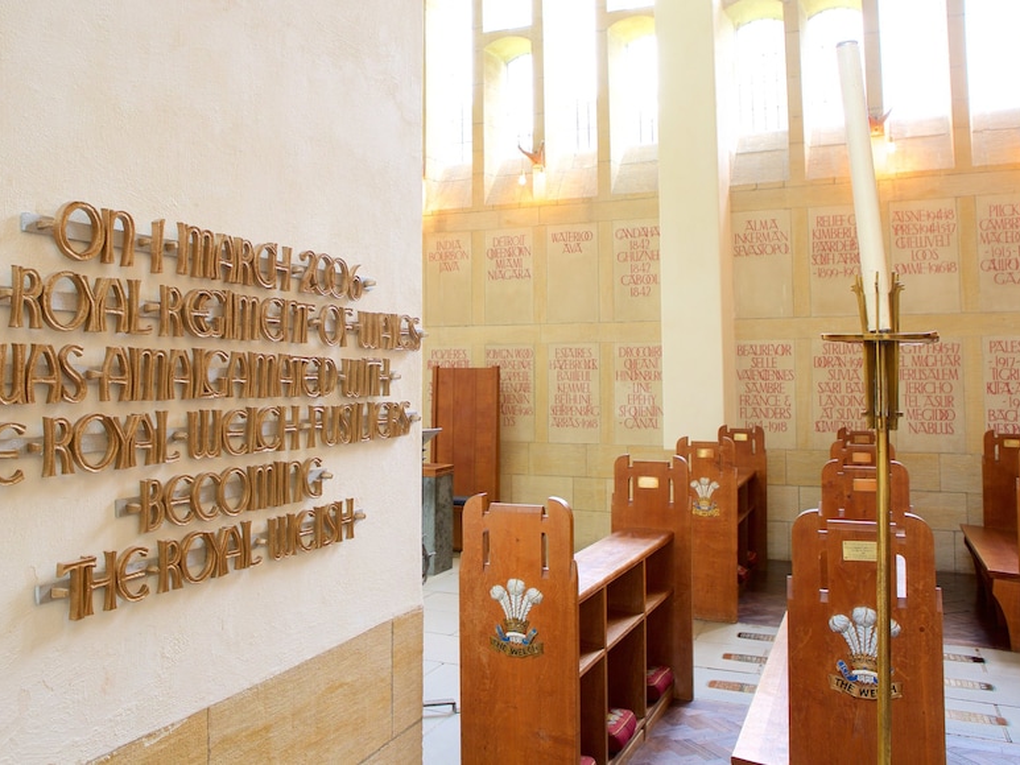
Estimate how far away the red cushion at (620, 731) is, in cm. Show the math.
Edge pixels: (617, 708), (617, 752)
Real span: about 20.9 cm
Apparent span = 752 - 708 = 44 px
Focal length: about 860 px
Distance = focal length * real span / apparent span = 860 * 20.9 / 44 = 408.5 cm
